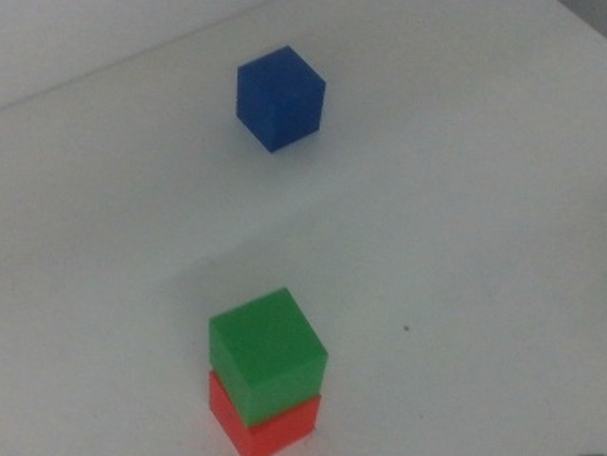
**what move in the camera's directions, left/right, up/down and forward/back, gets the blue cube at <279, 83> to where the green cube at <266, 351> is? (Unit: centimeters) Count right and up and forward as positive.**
-0.2, -20.0, -19.3

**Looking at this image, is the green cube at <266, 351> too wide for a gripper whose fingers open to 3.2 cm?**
yes

